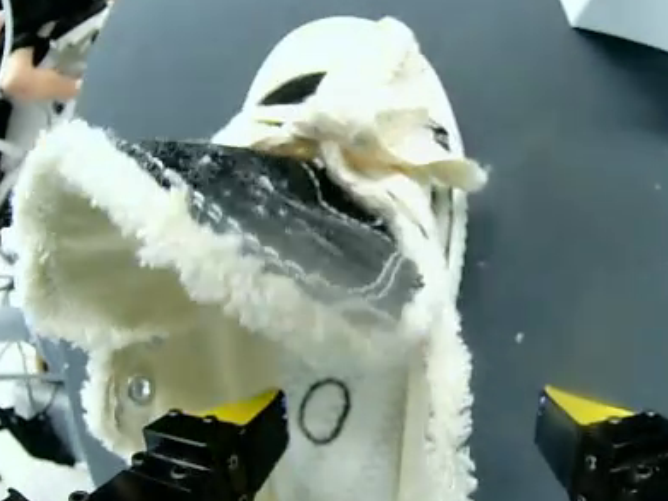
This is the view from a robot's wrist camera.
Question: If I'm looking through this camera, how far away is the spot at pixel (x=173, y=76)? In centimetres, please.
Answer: 19.8

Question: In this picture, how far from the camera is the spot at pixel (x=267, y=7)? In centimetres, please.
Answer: 19.5

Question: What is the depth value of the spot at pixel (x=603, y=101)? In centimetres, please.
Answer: 15.6

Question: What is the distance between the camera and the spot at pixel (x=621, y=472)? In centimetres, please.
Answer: 4.7

